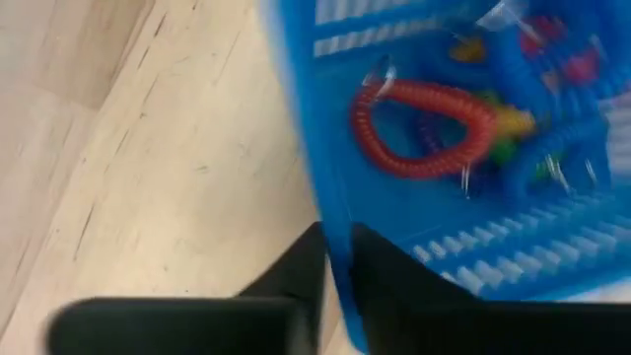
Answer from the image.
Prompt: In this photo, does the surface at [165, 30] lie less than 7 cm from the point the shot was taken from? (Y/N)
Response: N

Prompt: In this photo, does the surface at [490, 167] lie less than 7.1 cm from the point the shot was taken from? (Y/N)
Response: N

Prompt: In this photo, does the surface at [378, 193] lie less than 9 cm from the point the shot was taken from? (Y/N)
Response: N

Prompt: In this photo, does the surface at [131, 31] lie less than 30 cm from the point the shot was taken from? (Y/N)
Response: Y

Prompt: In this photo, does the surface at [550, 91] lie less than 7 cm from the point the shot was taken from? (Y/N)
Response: N

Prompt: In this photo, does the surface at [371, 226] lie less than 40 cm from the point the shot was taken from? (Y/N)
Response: Y

